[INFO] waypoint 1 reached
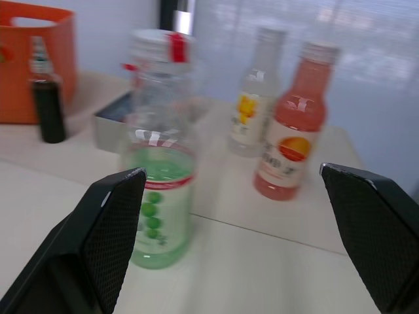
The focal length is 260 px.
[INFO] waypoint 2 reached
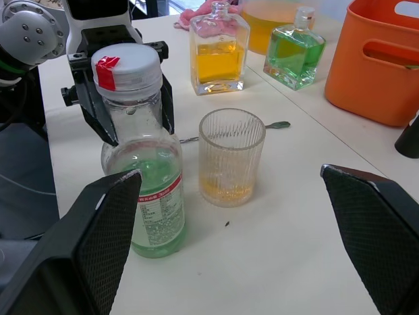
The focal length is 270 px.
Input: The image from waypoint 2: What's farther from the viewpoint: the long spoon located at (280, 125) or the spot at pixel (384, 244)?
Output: the long spoon located at (280, 125)
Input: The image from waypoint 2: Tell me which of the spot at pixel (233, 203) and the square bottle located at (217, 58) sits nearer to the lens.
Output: the spot at pixel (233, 203)
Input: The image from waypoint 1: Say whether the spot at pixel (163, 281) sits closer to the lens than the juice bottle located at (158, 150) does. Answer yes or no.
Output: no
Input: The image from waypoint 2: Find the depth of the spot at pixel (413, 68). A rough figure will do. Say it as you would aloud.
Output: three hundred fifty-three millimetres
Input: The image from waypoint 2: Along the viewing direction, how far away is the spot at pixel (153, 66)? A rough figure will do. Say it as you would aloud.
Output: one hundred forty-five millimetres
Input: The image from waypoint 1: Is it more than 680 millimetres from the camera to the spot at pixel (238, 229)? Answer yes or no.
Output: no
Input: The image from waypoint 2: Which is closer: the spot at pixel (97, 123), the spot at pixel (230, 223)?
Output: the spot at pixel (97, 123)
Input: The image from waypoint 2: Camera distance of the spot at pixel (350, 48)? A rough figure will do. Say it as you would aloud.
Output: three hundred eighty-seven millimetres
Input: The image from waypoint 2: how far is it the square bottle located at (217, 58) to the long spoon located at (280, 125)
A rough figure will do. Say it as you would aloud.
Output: one hundred fifty-three millimetres
